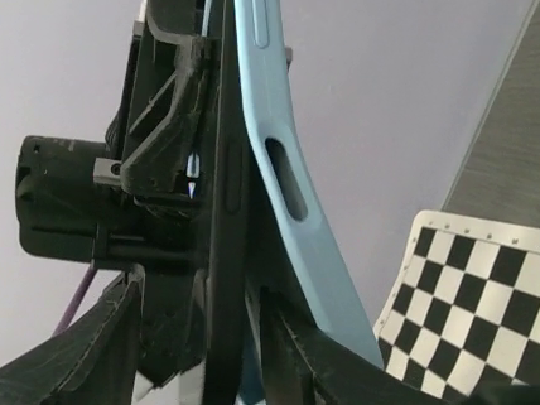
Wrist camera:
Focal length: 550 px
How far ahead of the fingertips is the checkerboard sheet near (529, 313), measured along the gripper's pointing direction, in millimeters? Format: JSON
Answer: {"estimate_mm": 173}
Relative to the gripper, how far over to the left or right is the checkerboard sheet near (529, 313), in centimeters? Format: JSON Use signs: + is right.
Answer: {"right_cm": 28.6}
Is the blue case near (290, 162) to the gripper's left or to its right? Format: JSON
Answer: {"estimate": "right"}
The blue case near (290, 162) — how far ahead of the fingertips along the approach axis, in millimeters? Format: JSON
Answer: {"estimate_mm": 10}
